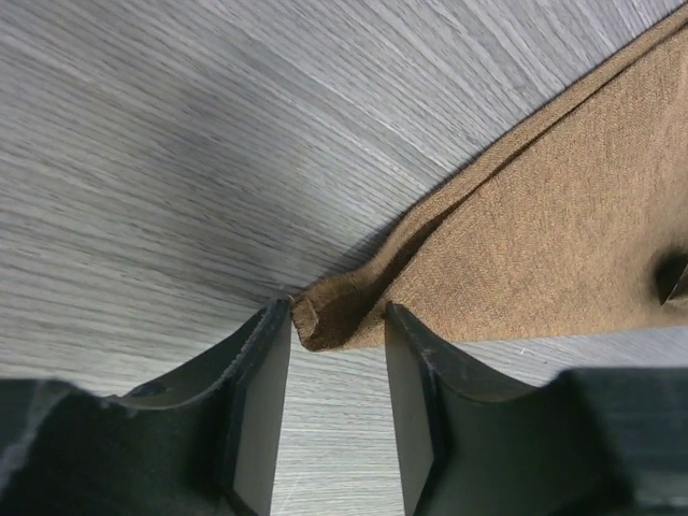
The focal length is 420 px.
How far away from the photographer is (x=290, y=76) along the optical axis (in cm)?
11.9

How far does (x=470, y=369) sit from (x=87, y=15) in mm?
113

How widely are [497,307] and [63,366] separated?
0.18 metres

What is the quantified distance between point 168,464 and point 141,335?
9.1 cm

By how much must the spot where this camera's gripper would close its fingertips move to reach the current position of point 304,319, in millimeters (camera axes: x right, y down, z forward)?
(-11, 3, 3)

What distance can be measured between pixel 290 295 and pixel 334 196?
39 millimetres

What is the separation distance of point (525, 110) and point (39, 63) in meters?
0.16

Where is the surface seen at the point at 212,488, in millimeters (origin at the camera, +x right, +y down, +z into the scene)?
(-21, 36, 66)

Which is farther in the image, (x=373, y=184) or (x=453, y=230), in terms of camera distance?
(x=453, y=230)

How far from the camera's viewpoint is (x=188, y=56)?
0.10 metres

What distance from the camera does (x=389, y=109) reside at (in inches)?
5.43

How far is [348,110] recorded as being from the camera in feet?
0.43

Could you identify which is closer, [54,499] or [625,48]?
[54,499]

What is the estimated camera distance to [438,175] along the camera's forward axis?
16.0cm

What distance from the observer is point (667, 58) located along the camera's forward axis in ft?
0.62

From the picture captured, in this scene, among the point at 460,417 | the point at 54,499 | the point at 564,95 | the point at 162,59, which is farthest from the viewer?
the point at 564,95

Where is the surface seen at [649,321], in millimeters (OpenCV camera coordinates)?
(219, 44, 301)

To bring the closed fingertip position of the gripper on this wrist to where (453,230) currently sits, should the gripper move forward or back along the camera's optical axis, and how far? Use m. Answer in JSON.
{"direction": "forward", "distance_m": 0.022}

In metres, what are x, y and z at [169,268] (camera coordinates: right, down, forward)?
(-0.053, 0.002, 0.127)

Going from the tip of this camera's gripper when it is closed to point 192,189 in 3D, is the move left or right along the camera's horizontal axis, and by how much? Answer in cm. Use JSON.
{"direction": "left", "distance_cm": 4.0}

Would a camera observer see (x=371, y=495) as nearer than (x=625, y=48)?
No

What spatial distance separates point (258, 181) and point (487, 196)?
9.6cm

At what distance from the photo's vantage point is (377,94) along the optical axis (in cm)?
13.4

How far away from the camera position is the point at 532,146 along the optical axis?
0.573 feet

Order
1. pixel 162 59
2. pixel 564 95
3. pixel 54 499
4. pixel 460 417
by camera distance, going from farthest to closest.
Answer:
pixel 564 95, pixel 162 59, pixel 460 417, pixel 54 499

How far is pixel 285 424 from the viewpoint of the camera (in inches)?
7.13

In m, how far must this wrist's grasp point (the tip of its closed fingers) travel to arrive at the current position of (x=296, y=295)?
0.02
